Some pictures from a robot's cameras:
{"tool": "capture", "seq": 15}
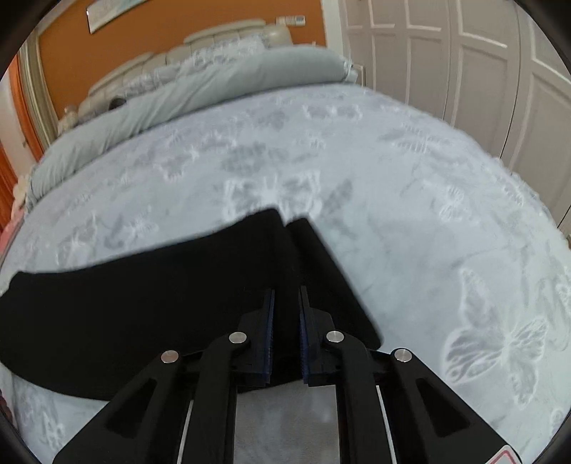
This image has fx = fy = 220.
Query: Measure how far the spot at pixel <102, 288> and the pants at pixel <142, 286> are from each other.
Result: 2.5 in
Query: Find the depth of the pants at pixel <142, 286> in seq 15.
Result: 6.4 in
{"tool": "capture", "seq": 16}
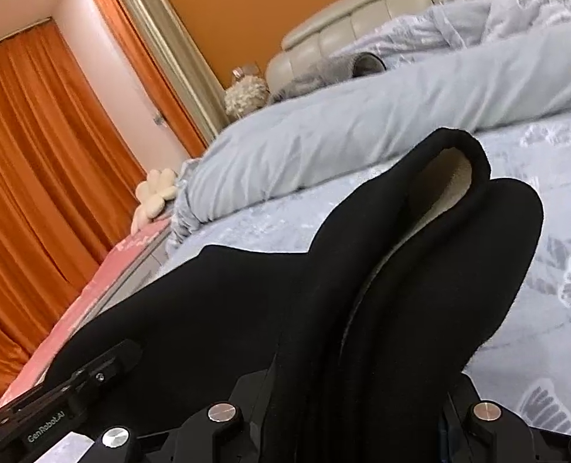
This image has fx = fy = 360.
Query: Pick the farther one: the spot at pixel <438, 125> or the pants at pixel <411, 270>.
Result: The spot at pixel <438, 125>
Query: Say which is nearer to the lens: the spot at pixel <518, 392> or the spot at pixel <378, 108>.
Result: The spot at pixel <518, 392>
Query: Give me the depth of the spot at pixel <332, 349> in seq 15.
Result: 2.8 in
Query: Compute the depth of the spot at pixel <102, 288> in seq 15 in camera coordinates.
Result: 6.5 in
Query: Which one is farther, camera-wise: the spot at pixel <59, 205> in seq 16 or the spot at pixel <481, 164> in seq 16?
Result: The spot at pixel <59, 205> in seq 16
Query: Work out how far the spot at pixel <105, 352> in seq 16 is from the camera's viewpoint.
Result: 8.2 in
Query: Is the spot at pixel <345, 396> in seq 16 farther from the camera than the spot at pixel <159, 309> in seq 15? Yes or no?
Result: No
